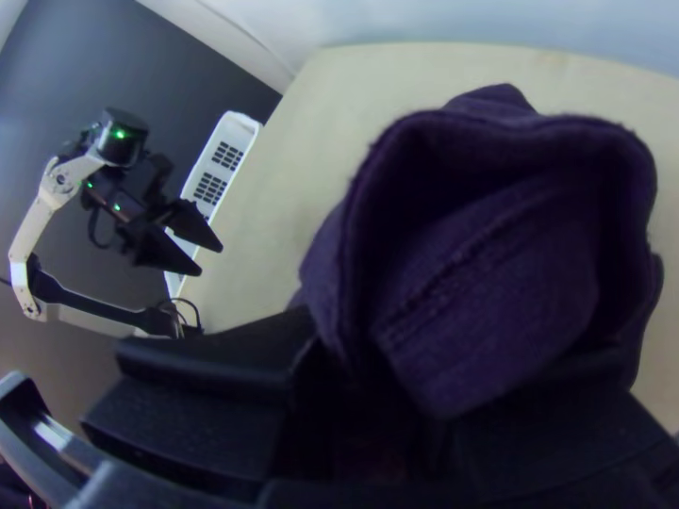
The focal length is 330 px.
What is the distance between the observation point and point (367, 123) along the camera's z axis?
437 millimetres

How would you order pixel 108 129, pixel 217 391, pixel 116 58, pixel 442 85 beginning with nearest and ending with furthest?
pixel 217 391, pixel 108 129, pixel 442 85, pixel 116 58

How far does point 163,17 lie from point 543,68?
1.586m

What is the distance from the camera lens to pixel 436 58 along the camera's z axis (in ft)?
1.229

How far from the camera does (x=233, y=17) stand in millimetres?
757

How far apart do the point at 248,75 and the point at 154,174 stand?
135.4cm

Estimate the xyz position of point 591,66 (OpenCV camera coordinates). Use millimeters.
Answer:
(252, -184, 209)

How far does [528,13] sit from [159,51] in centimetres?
153.6

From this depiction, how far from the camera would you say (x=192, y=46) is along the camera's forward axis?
3.899 ft

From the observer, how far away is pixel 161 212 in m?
0.352

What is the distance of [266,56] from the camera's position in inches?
39.37

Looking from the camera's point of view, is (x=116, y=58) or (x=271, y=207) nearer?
(x=271, y=207)

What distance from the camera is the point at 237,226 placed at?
0.643m

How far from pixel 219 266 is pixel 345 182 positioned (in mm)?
373

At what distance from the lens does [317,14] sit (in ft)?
1.757

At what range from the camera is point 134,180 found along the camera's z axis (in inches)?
12.58

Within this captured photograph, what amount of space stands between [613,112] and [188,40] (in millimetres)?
1628

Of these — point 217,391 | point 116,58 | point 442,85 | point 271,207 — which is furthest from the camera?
point 116,58

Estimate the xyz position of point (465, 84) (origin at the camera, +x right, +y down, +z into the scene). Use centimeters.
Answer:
(14.8, -20.2, 32.6)

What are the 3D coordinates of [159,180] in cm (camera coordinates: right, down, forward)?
(-21.5, -8.0, 33.4)

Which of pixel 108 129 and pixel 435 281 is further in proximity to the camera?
pixel 108 129

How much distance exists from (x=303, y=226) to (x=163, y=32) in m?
1.386

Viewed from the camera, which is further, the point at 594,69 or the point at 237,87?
the point at 237,87
